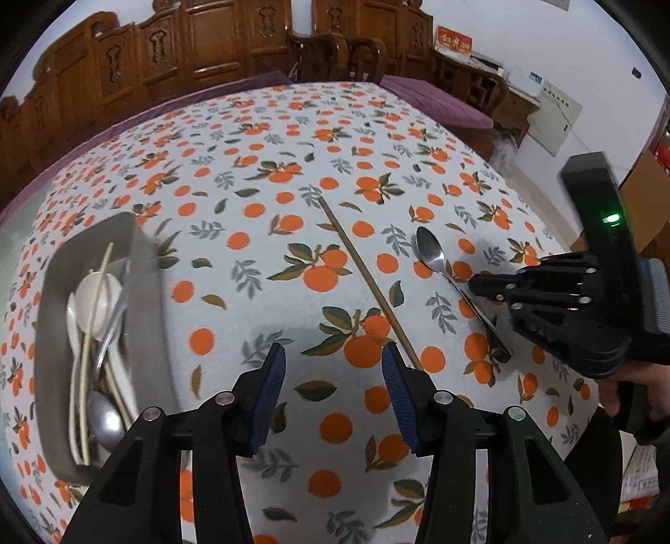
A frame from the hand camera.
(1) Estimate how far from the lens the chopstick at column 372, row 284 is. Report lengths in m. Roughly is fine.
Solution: 0.21 m
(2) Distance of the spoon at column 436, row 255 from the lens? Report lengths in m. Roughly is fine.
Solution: 0.22 m
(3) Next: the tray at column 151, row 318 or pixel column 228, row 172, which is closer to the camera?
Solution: the tray at column 151, row 318
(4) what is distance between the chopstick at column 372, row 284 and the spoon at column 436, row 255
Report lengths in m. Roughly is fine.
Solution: 0.07 m
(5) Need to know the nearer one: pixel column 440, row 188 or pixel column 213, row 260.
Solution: pixel column 213, row 260
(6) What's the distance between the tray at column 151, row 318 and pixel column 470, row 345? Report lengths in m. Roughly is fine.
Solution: 0.25 m
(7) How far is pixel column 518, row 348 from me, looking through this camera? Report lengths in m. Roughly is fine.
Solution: 0.19 m
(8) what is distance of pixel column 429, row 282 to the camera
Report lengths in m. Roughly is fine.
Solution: 0.22 m
